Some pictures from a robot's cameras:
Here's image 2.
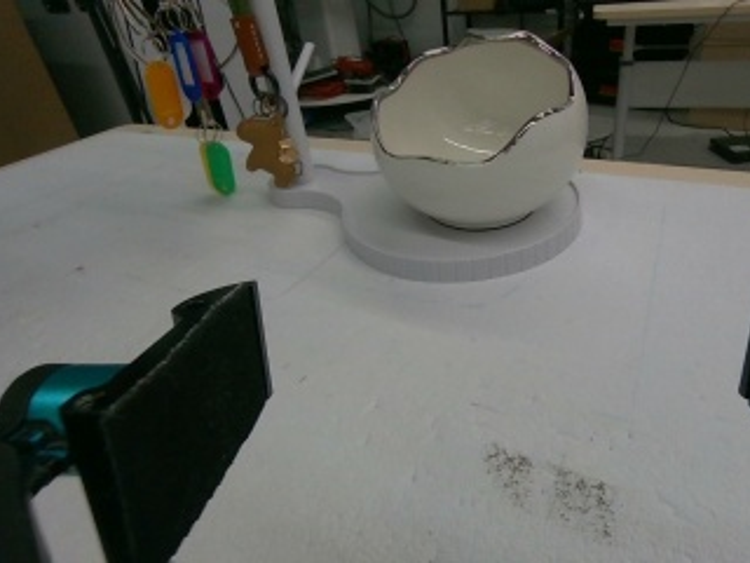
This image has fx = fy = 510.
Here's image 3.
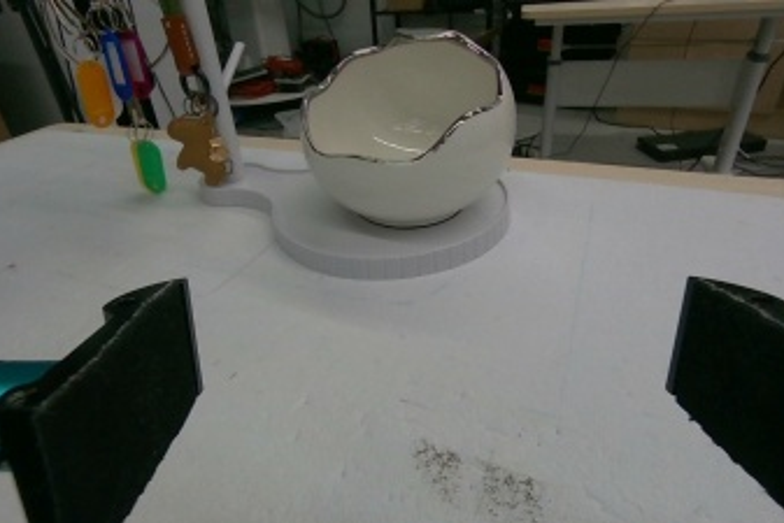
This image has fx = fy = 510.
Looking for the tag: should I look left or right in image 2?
left
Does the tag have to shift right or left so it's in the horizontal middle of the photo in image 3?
right
